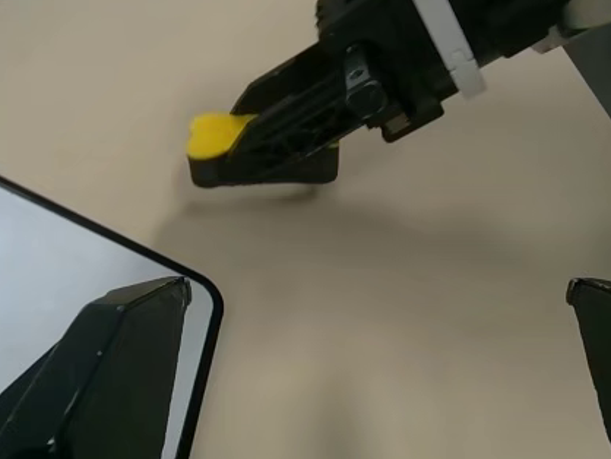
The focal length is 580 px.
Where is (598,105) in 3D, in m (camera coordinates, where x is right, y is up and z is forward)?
(0.186, 0.079, 0.358)

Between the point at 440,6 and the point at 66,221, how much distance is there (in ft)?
0.513

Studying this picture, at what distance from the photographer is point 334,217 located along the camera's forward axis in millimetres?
298

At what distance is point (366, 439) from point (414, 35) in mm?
148

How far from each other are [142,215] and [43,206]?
0.290 feet

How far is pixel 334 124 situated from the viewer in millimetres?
230

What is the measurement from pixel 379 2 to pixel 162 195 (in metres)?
0.167

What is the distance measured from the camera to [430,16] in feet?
0.634

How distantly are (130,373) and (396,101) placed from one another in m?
0.169

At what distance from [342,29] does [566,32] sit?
0.269ft

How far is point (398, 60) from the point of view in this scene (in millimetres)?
215

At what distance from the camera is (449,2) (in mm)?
201

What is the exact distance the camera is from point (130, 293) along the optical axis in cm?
8.7

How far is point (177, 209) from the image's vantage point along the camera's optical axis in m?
0.310

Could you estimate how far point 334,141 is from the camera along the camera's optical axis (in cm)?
23.6

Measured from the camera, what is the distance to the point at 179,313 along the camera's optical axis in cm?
10.1

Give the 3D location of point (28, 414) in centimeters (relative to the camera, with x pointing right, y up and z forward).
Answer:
(-2.9, -2.0, 6.1)

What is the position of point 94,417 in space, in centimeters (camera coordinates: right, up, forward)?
(-2.4, -2.1, 6.5)
